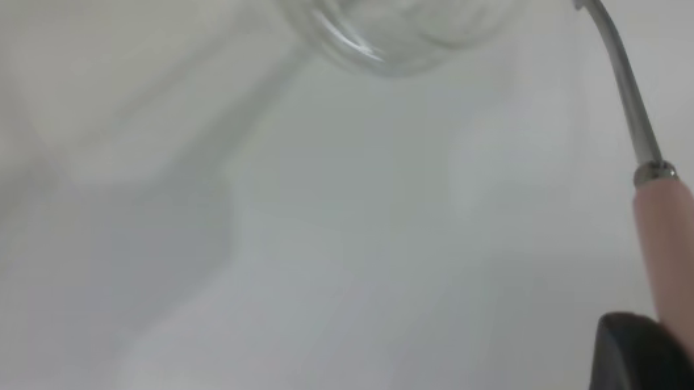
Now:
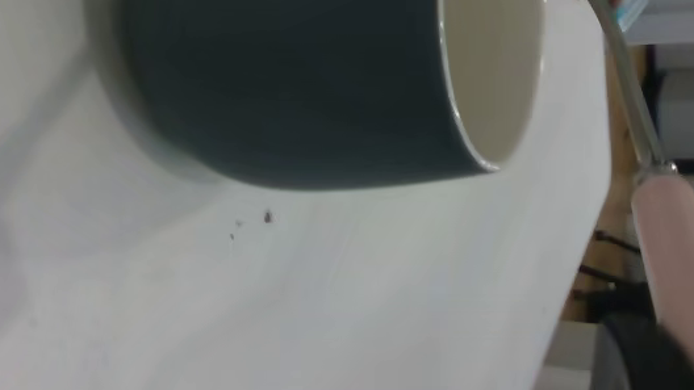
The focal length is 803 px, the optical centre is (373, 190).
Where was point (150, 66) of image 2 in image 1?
out of view
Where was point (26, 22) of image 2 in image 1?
out of view
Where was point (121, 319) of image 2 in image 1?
out of view
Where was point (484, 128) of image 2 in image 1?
out of view
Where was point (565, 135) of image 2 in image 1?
out of view
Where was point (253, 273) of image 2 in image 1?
out of view
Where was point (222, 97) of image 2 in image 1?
out of view
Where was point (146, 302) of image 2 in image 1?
out of view
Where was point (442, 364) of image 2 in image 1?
out of view
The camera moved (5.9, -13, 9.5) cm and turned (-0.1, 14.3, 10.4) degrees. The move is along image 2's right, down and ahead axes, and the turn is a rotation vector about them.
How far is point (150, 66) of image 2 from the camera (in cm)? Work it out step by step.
Match in image 1: out of view, so can't triangulate
Depth ≈ 19.3 cm
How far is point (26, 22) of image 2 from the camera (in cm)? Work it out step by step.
Match in image 1: out of view, so can't triangulate
Depth ≈ 18.0 cm
